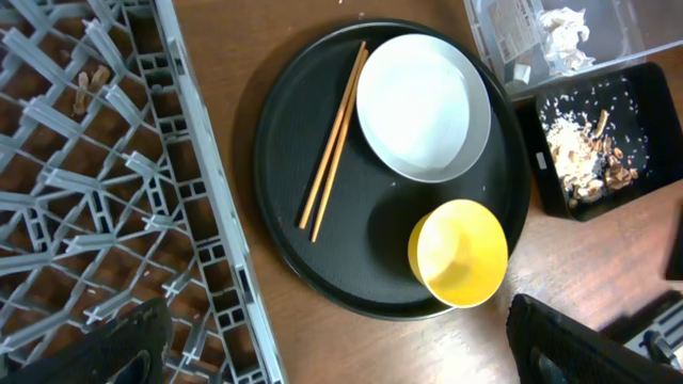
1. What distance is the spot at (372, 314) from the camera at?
38.4 cm.
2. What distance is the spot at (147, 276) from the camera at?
33.5 cm.
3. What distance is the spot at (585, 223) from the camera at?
51.5 cm.
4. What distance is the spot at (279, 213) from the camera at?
38.1 cm.
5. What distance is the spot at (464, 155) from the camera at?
45.1 cm.
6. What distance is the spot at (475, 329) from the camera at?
44.1 cm.
